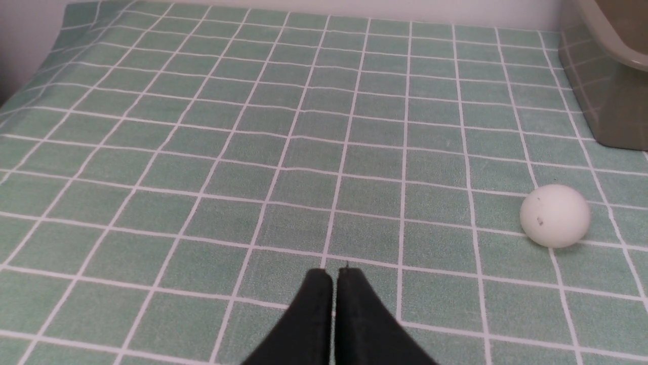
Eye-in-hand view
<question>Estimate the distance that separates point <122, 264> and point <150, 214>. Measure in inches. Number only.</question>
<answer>1.6</answer>
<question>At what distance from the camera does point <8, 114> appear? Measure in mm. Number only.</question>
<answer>386</answer>
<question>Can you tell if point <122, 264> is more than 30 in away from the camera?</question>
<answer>No.</answer>
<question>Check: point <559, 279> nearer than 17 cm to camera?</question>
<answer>No.</answer>
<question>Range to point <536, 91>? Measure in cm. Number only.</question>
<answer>43.3</answer>
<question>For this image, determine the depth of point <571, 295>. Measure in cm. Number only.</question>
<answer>27.4</answer>
